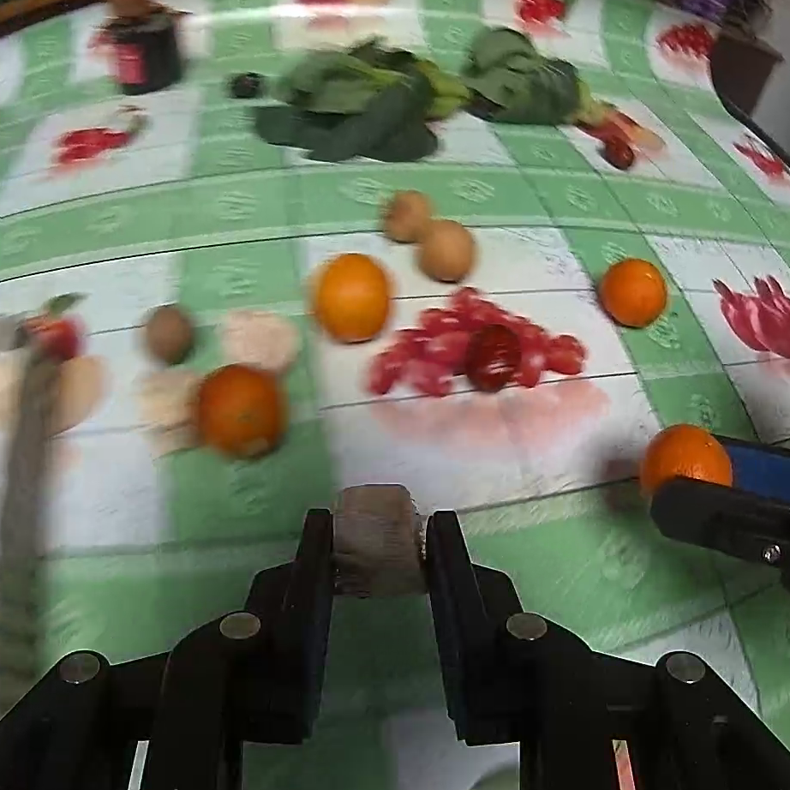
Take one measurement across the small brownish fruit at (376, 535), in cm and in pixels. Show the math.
Real span: about 2.7 cm
Opposite edges: (374, 484), (380, 597)
Apparent span = sqrt((380 - 374)^2 + (597 - 484)^2) = 113 px
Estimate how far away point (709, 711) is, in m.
0.06
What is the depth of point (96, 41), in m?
0.35
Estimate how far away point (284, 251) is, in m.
0.23
